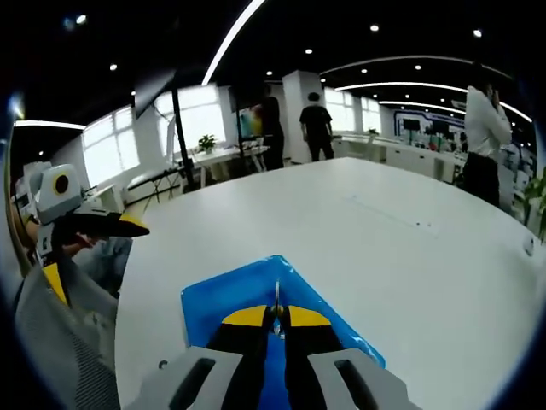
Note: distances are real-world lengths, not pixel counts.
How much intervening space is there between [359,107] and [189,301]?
6.696m

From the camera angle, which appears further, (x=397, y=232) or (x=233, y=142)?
(x=233, y=142)

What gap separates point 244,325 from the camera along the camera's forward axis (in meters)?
0.074

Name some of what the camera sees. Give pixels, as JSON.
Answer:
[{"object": "tweezers", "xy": [277, 297]}]

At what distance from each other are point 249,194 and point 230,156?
1.635 metres

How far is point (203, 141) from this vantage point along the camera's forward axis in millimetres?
2685

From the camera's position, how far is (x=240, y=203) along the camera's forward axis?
50.9 cm

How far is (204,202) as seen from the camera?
0.554m

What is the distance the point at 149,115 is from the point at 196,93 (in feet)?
3.996

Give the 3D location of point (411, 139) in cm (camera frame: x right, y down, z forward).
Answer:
(381.4, -222.3, 360.3)

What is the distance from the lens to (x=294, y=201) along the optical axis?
48.5 cm

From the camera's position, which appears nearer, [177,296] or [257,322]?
[257,322]

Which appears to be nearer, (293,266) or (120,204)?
(293,266)

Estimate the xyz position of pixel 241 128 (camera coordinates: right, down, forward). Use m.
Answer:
(-0.345, -0.932, 1.668)

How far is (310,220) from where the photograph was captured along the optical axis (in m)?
0.380

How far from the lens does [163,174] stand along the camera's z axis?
665 mm

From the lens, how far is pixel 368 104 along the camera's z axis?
15.607 feet

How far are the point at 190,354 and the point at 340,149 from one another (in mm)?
3299
